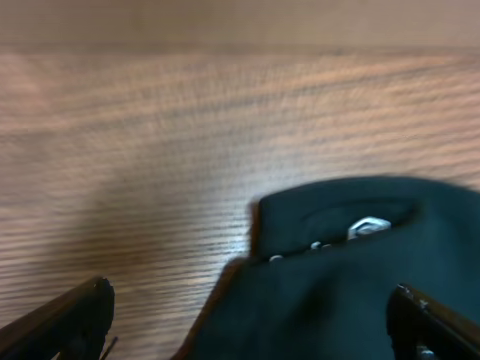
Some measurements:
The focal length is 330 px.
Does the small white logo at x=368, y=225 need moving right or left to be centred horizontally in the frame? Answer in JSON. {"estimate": "left"}
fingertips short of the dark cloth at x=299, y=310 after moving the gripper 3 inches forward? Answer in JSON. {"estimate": false}
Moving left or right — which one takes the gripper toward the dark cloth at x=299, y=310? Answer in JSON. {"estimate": "right"}
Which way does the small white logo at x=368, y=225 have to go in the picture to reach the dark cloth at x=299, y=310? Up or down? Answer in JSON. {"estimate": "down"}
